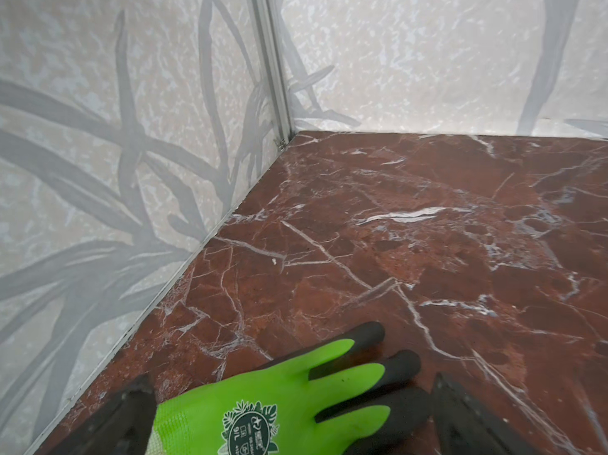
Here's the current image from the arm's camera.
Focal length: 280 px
The approach depth from the fingertips to the green glove is about 49 mm.
To center the green glove on the tool axis, the gripper moves 7 mm to the right and 96 mm down.
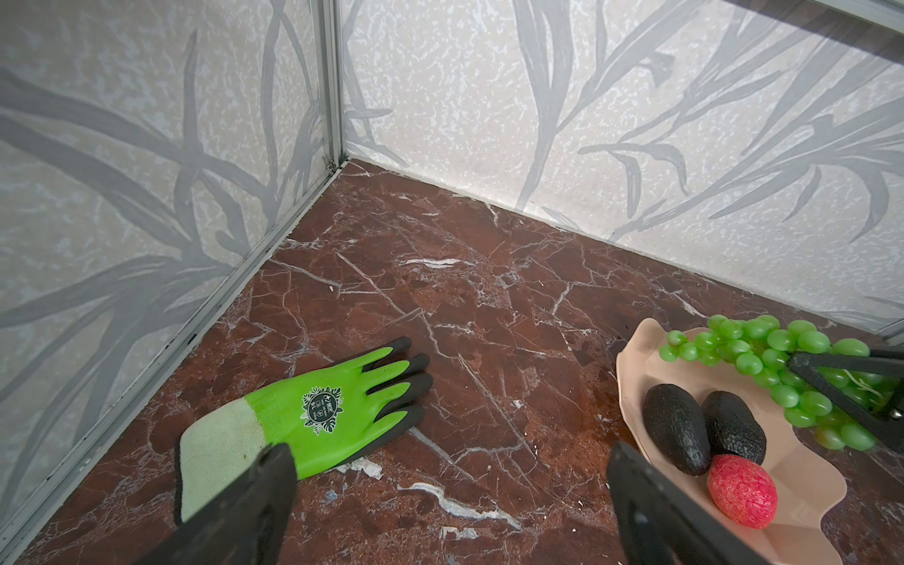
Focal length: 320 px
The approach depth from the fingertips to the avocado seen at column 673, row 415 is about 197 mm.
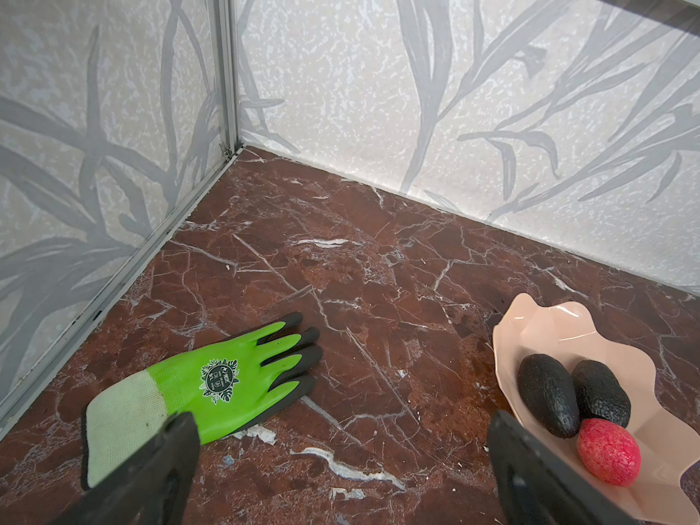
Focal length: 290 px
The approach depth from the fingertips to the green glove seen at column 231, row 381 is about 174 mm.
